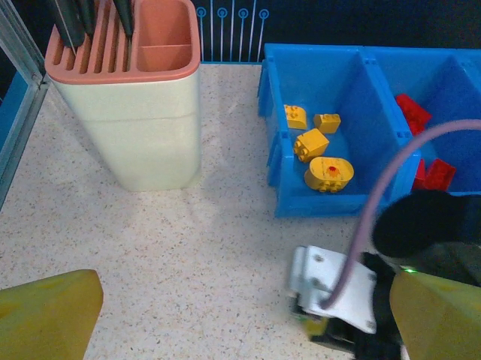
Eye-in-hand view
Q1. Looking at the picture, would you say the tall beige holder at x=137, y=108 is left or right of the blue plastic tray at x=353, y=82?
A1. Left.

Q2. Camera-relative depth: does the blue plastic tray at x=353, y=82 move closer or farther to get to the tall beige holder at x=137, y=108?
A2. Closer.

